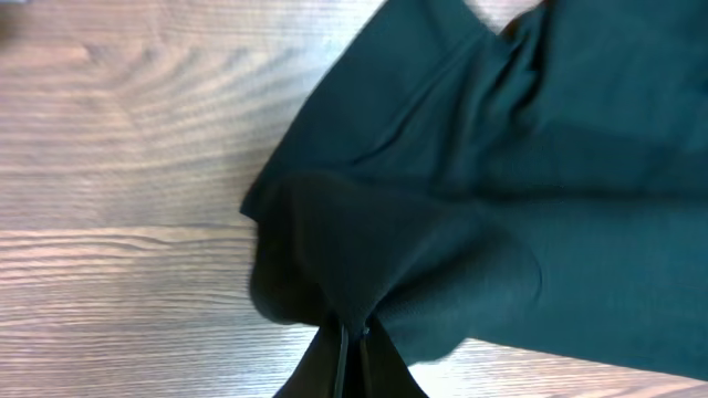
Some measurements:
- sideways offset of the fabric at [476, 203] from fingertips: 0.090 m right.
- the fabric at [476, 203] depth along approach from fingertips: 0.168 m.
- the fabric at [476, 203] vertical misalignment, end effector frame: 0.048 m down.
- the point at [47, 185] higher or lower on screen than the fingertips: Higher.
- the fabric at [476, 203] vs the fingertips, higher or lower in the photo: Higher.
